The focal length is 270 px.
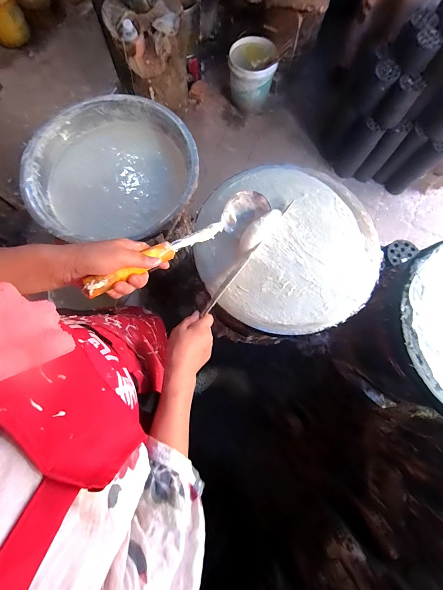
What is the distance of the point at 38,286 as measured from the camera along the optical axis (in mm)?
330

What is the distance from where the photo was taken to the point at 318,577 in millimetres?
792

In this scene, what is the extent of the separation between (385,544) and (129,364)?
2.932ft

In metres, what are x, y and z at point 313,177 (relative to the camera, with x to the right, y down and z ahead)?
(0.203, -0.263, 0.598)

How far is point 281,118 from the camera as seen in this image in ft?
5.341

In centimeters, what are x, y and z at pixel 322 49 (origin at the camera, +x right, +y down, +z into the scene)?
(59.8, -147.1, 157.7)

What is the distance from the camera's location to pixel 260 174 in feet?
1.963

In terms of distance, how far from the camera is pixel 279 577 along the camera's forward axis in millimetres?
853

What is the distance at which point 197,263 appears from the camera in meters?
0.555

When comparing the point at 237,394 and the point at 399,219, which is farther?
the point at 399,219

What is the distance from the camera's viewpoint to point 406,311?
20.73 inches

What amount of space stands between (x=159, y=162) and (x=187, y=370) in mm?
708

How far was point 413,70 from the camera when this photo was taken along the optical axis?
3.482ft

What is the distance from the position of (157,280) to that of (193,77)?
4.334ft

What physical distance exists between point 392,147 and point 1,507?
1736 millimetres

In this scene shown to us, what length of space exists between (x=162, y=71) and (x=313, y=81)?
977 mm

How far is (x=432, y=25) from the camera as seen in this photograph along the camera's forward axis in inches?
40.38

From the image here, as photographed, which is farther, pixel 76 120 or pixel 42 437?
pixel 76 120

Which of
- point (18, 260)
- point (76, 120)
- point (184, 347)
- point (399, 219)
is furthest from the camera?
point (399, 219)

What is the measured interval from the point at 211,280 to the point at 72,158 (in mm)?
682

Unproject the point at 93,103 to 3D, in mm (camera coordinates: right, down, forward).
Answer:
(-403, -599, 809)

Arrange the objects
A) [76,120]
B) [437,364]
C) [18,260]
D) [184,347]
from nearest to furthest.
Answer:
1. [18,260]
2. [184,347]
3. [437,364]
4. [76,120]

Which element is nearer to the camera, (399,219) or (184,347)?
(184,347)
